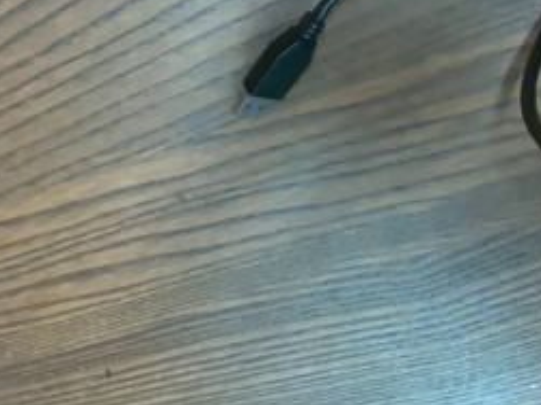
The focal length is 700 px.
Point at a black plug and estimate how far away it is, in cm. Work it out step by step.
Pixel: (285, 61)
Endpoints: (243, 111), (316, 20)
Span in the image = √((316 - 243)² + (111 - 20)²) = 117 px
Actual span ≈ 4.4 cm
Depth = focal length · actual span / span in the image = 700 · 4.4 / 117 = 26.3 cm
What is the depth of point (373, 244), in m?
0.28
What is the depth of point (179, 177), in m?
0.28
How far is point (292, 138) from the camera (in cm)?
27.3
